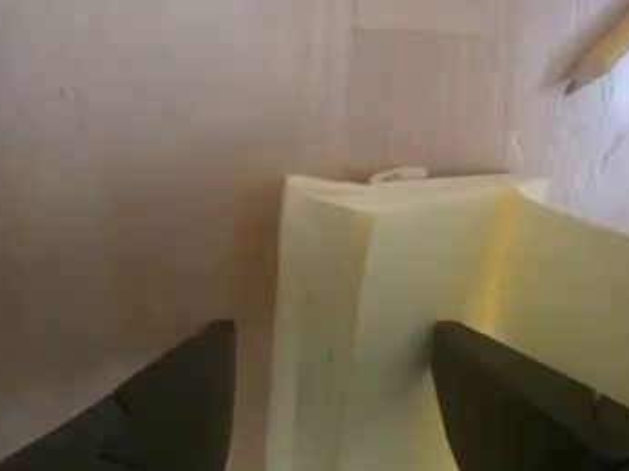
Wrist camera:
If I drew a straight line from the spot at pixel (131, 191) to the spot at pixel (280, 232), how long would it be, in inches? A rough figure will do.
1
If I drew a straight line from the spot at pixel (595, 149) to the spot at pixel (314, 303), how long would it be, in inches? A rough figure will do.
4
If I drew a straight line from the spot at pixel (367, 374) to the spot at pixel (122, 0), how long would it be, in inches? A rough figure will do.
3
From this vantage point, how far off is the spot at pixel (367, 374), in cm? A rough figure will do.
10
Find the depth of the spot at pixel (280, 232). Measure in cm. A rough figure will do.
11
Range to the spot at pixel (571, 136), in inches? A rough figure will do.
6
